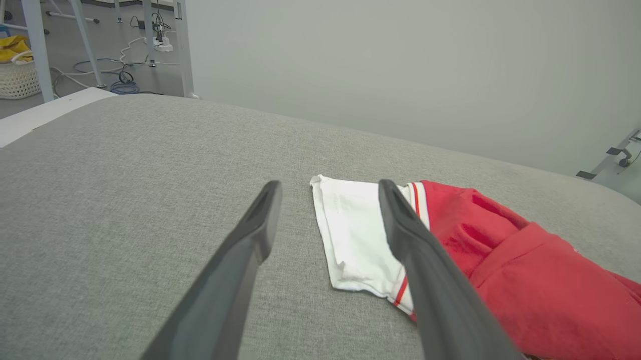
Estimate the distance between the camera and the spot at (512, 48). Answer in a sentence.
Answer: It's about 52.2 centimetres away.
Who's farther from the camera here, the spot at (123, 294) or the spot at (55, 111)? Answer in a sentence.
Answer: It would be the spot at (55, 111).
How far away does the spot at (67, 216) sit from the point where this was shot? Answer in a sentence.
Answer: That's 19.4 centimetres.
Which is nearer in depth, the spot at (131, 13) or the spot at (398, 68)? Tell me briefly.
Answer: The spot at (398, 68), by the look of it.
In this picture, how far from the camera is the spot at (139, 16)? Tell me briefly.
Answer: 204.4 centimetres, roughly.
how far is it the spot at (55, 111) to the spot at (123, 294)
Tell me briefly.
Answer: Best guess: 74.6 centimetres.
